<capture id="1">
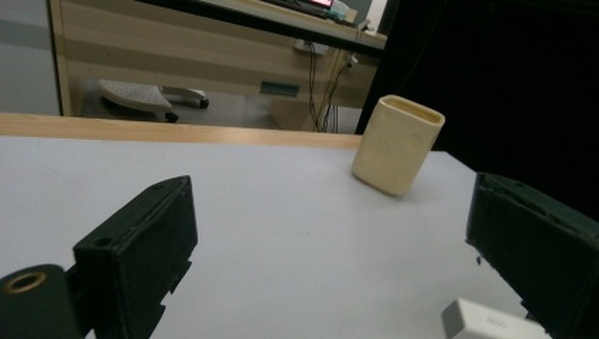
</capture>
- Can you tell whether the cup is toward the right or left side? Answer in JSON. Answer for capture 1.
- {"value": "right"}
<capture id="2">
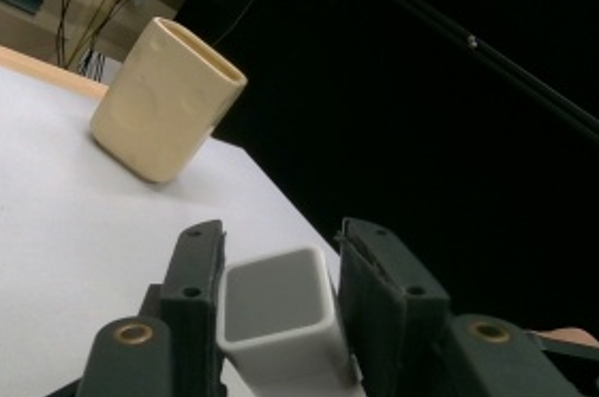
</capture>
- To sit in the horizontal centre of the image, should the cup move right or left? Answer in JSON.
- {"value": "right"}
